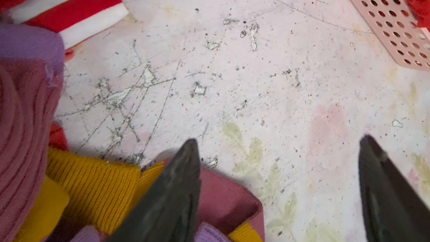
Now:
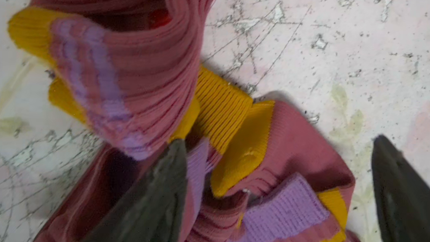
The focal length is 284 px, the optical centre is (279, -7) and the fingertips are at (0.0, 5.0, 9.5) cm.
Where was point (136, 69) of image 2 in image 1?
out of view
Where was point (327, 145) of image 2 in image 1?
[231, 183]
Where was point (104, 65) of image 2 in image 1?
out of view
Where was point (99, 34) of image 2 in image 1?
out of view
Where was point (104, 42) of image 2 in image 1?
out of view
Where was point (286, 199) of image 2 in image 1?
out of view
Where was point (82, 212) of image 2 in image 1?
out of view
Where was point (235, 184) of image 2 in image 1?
out of view
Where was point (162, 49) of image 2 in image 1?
out of view
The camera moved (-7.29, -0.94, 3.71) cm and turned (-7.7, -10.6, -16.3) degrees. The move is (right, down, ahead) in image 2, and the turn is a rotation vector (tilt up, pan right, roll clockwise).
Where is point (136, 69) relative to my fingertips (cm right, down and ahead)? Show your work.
Same point in image 1: out of view, so can't triangulate
Depth by eye: about 11.2 cm
Right of the camera: about -5.7 cm
Down from the camera: about 2.8 cm
Offset = (right, down, depth) - fingertips = (-5.7, 2.8, 11.2) - (0.0, 5.0, 9.5) = (-5.7, -2.2, 1.7) cm
Between the fingers? no
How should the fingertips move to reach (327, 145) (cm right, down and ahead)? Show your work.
Same point in image 1: (231, 183)
Lens distortion: small
Corrected for the turn = (231, 183) rotated by (7.7, 10.6, 16.3) degrees = (244, 117)
Disparity in x = 244 - 327 = -83 px
Pixels from centre = 244 - 279 = -35 px
Depth = (focal length * move right - pixels from centre * move ahead) / disparity = (284 * (-7.29) - (-35) * 3.71) / (-83) = (-2070.36 - (-129.85)) / (-83) = -1940.51 / (-83) = 23.4 cm
Right of the camera: about 3.9 cm
Down from the camera: about 11.7 cm
Offset = (right, down, depth) - fingertips = (3.9, 11.7, 23.4) - (0.0, 5.0, 9.5) = (3.9, 6.7, 13.9) cm
Between the fingers? no
